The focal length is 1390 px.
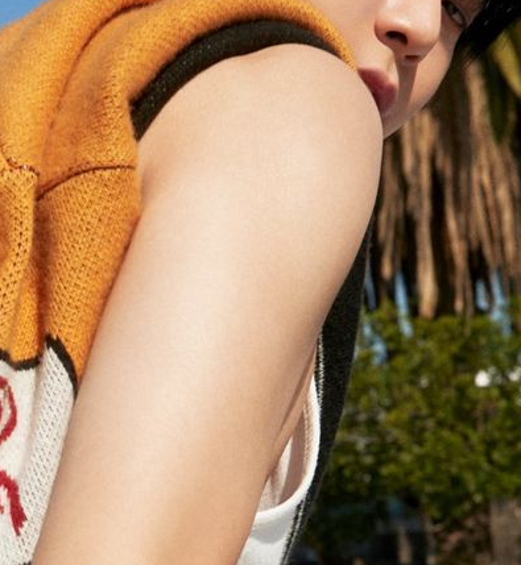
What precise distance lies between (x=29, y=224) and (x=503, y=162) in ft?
53.7

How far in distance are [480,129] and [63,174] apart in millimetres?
15980

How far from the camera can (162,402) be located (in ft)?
2.68

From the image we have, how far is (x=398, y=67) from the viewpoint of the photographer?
1.33 m

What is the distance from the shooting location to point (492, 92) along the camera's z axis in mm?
15508

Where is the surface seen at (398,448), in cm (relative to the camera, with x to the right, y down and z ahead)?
(139, 167, 1413)

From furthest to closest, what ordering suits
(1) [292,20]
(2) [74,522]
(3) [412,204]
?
(3) [412,204] → (1) [292,20] → (2) [74,522]

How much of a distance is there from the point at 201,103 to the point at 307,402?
12.1 inches

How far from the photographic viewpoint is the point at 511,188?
17.3 metres

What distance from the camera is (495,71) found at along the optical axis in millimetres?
15513

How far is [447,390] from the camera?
46.5ft

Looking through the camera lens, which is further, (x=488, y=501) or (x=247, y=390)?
(x=488, y=501)

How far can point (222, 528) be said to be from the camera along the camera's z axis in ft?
2.74

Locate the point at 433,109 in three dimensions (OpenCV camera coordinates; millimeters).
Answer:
(2026, -2026, 16285)

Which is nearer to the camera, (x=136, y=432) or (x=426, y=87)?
(x=136, y=432)

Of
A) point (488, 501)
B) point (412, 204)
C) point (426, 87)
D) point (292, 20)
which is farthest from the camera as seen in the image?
point (412, 204)

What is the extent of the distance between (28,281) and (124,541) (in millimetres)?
231

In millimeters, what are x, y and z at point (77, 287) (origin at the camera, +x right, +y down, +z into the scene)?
(-119, 3, 901)

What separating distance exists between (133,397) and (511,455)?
13449mm

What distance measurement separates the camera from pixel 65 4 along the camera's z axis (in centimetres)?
105

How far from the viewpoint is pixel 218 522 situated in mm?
832

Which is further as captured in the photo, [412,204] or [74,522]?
[412,204]

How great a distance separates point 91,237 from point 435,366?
44.3ft
